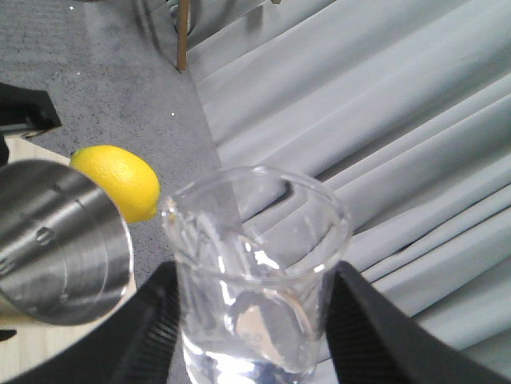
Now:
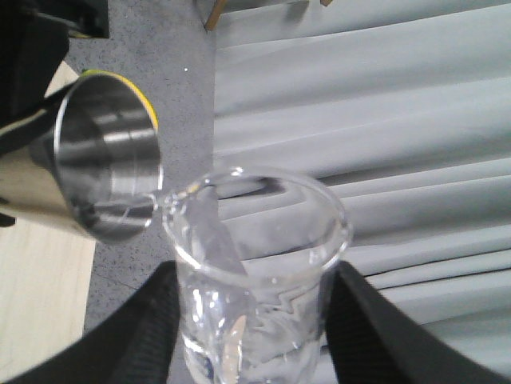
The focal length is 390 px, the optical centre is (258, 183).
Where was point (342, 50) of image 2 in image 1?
[309, 37]
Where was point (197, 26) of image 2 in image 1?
[170, 70]
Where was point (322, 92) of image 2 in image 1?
[306, 83]
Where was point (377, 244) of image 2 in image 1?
[413, 206]
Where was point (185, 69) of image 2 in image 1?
[172, 114]
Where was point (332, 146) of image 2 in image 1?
[334, 129]
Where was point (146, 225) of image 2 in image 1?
moved
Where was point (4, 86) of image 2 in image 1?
moved
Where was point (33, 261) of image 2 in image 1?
hidden
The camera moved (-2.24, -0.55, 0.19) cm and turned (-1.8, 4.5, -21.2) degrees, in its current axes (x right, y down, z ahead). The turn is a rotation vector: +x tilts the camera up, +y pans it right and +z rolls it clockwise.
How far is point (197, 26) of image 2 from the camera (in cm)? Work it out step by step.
Match in image 1: (170, 70)
Lens distortion: small
Corrected for the turn = (170, 70) rotated by (1.8, -4.5, 21.2) degrees = (188, 24)
Parallax in x = 188 - 197 = -9 px, too small to triangulate
Depth: about 79.0 cm
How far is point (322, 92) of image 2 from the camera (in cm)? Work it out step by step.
Match in image 1: (306, 83)
Lens distortion: small
Corrected for the turn = (306, 83) rotated by (1.8, -4.5, 21.2) degrees = (311, 90)
Parallax in x = 311 - 322 = -11 px
Pixels from centre = 311 - 258 = 53 px
Depth = (focal length * move right - pixels from centre * move ahead) / parallax = (390 * (-2.24) - 53 * 0.19) / (-11) = (-873.6 - 10.07) / (-11) = -883.67 / (-11) = 80.3 cm
